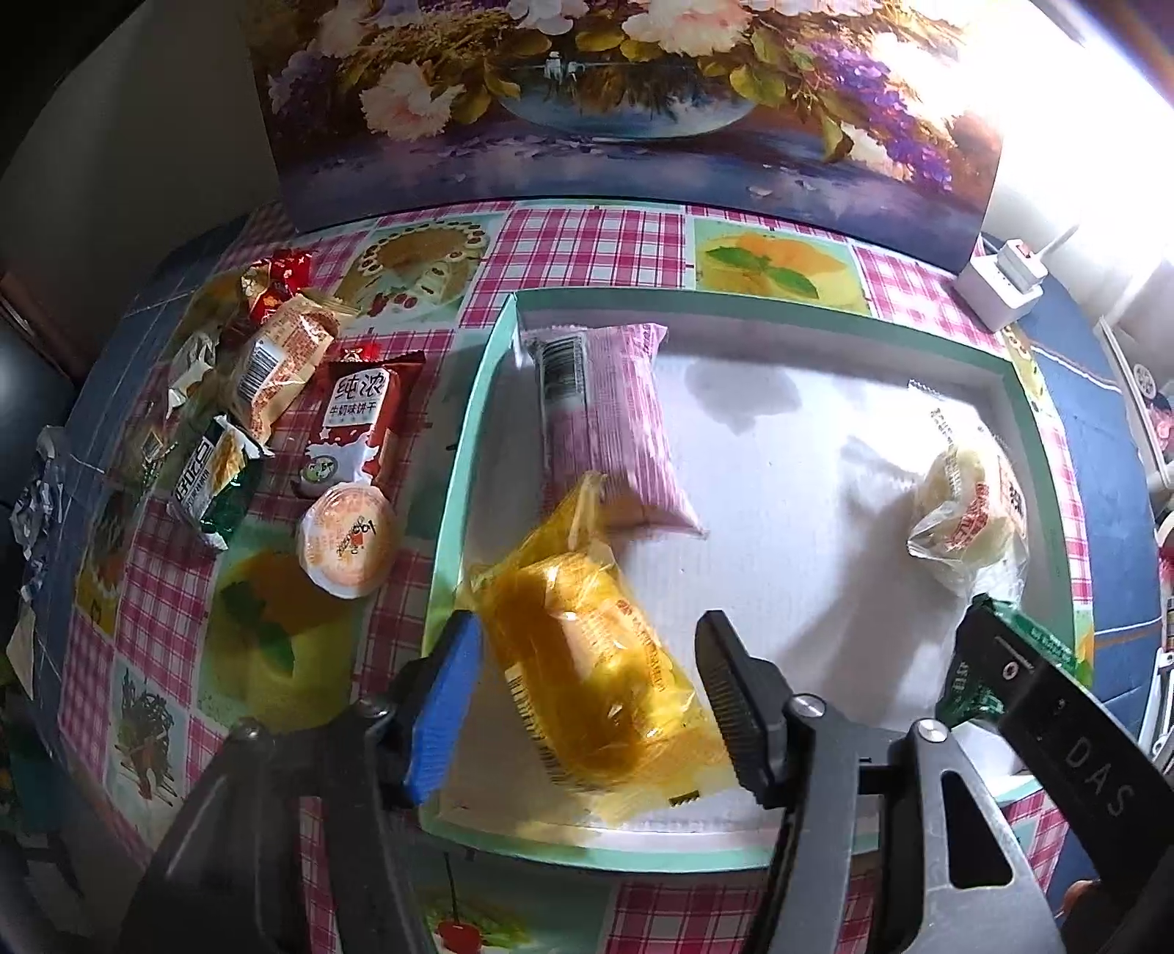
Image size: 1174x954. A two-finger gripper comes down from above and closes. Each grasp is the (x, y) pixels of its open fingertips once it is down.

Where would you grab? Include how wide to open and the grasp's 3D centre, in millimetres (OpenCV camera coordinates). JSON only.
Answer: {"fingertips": [[336, 610], [395, 483]], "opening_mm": 61, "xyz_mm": [-93, 18, 173]}

